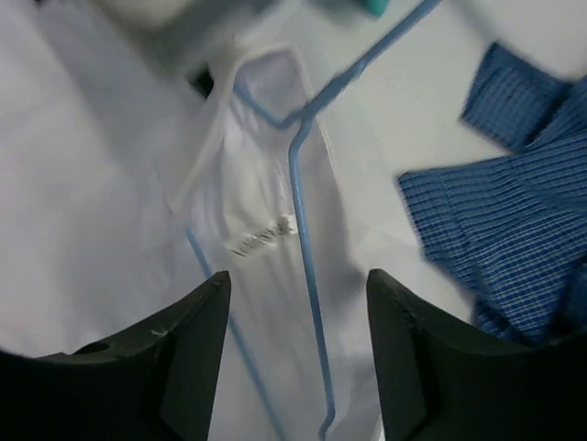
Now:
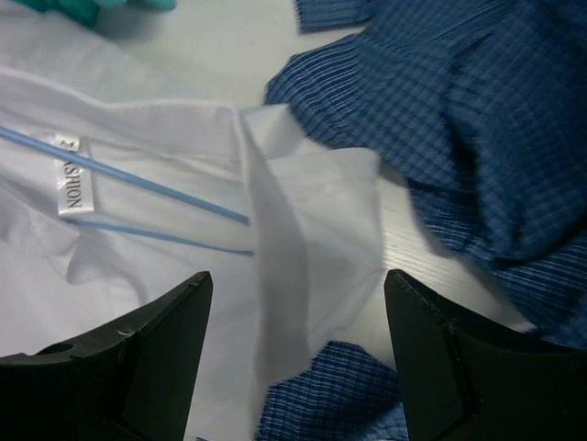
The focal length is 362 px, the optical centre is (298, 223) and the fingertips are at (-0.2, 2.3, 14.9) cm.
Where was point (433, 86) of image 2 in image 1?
[567, 249]
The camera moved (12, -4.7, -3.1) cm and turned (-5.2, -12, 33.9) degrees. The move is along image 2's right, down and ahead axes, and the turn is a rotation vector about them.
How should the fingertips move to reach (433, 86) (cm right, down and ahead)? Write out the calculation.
Match in image 1: (567, 249)
Lens distortion: small
Without the rotation = (567, 249) rotated by (5.2, 12, -33.9) degrees = (660, 5)
Shift in x = 660 - 433 = 227 px
Pixels from centre = 660 - 298 = 362 px
Depth = (focal length * move right - pixels from centre * move ahead) / shift = (362 * 12 - 362 * (-3.1)) / 227 = (4344 - (-1122.2)) / 227 = 5466.2 / 227 = 24.1 cm
Right of the camera = (x - centre x) * depth / focal length = (433 - 298) * 24.1 / 362 = 9.0 cm
Down from the camera = (y - centre y) * depth / focal length = (86 - 223) * 24.1 / 362 = -9.1 cm
From the fingertips = (right, down, depth) - fingertips = (9.0, -9.1, 24.1) - (-0.2, 2.3, 14.9) = (9.2, -11.4, 9.2) cm
Is that point where the fingertips would close? no
